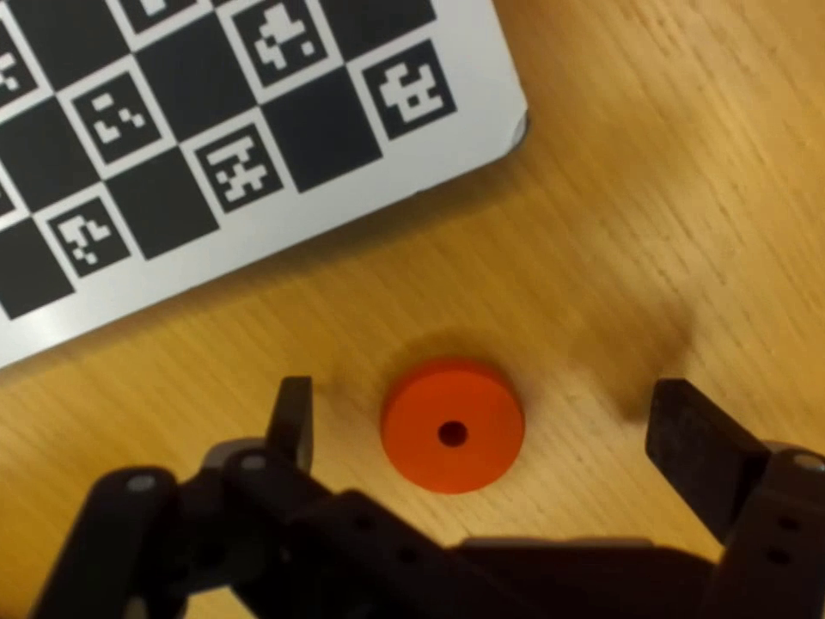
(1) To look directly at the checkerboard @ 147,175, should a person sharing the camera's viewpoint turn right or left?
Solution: left
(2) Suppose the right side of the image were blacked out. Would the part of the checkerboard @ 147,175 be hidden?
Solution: no
